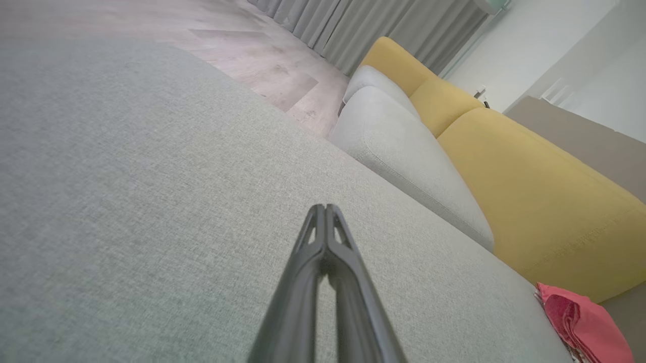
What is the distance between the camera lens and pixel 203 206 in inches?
7.02

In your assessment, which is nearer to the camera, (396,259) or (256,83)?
(396,259)

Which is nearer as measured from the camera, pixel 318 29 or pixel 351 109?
pixel 351 109

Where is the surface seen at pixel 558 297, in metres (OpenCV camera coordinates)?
(0.416, 0.185, 0.415)

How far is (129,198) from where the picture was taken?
0.153 m

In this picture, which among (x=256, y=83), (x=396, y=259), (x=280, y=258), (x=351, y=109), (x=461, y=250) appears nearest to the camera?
(x=280, y=258)

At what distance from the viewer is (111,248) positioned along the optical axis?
130 millimetres

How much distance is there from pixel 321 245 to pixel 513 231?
92.1 centimetres

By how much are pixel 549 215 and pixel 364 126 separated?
60.5 cm

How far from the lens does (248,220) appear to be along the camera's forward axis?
191 mm

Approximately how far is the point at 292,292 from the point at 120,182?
0.159 m

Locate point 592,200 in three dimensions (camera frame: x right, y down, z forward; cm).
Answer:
(72.9, 2.1, 63.0)

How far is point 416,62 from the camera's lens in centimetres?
253.2

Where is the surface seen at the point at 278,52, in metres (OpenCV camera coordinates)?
(-0.383, -1.218, 2.111)

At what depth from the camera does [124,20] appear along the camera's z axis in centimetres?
101.5

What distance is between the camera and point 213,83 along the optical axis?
12.91 inches

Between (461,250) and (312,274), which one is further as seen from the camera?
(461,250)

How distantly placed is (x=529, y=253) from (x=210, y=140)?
0.870 metres

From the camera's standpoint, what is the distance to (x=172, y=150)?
199mm

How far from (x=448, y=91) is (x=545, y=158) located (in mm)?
1214

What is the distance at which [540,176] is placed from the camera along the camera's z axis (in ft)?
2.616

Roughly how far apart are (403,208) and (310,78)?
6.563ft

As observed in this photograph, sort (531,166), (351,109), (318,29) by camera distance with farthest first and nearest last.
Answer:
1. (318,29)
2. (351,109)
3. (531,166)
